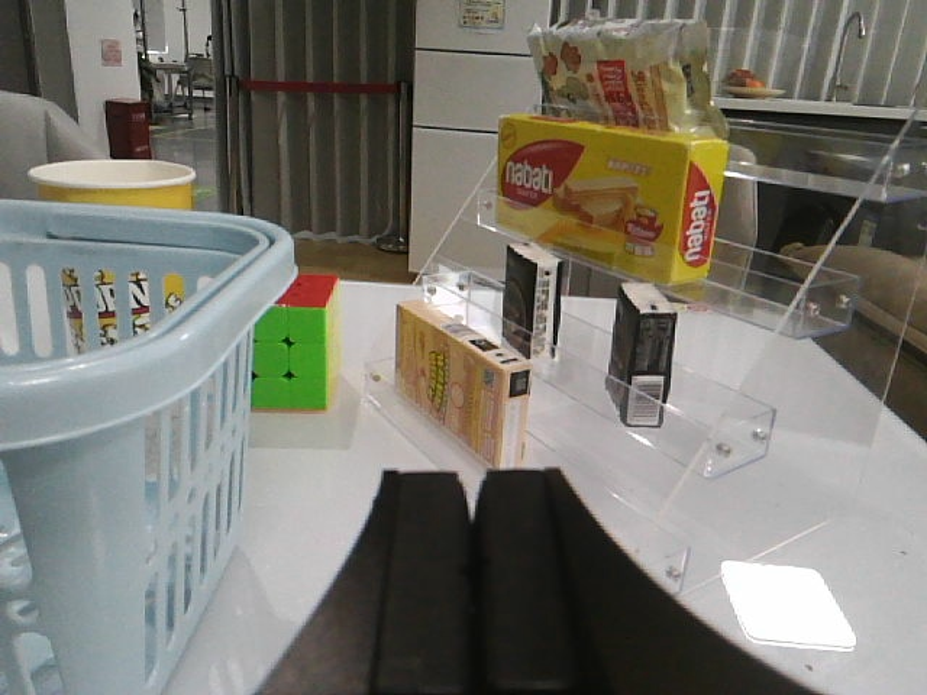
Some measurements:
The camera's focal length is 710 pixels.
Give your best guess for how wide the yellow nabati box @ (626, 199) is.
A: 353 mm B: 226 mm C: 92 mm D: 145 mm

C

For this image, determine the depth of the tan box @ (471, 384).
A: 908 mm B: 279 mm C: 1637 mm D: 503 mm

D

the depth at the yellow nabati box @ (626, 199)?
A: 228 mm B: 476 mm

B

